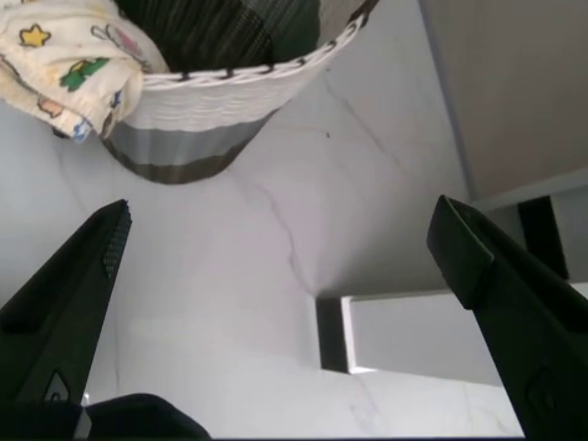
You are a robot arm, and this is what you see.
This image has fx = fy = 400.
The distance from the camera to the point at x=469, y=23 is 1195 mm.
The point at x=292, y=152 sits 928 mm from the camera.
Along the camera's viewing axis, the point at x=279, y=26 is 729 mm out.
